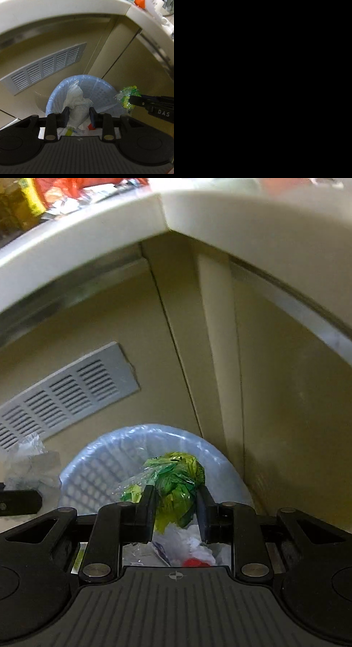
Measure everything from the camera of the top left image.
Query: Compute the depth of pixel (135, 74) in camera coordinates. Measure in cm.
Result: about 30.3 cm
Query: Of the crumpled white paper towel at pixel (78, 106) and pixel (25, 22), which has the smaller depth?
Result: pixel (25, 22)
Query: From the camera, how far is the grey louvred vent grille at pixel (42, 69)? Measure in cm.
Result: about 21.7 cm
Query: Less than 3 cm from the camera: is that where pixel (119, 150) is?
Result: nope
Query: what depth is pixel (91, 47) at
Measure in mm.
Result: about 293 mm
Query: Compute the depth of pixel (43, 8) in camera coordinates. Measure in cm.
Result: about 7.8 cm
